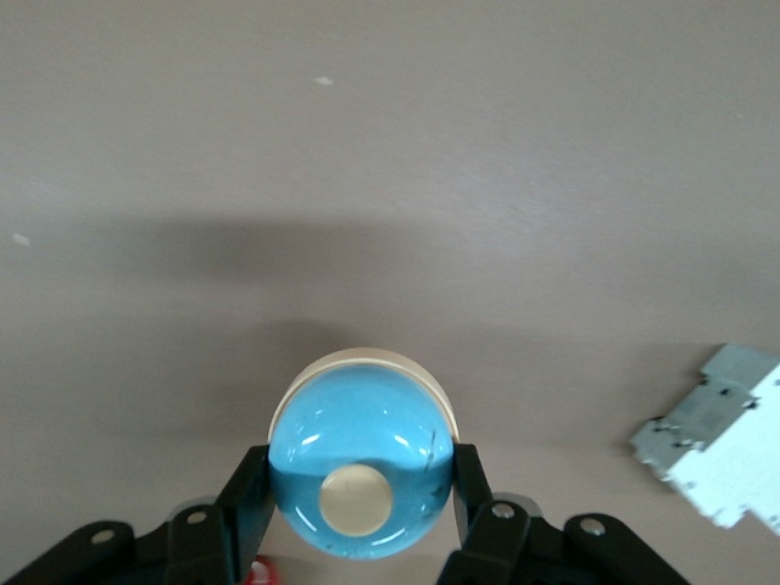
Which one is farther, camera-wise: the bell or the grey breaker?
the grey breaker
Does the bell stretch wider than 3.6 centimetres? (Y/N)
Y
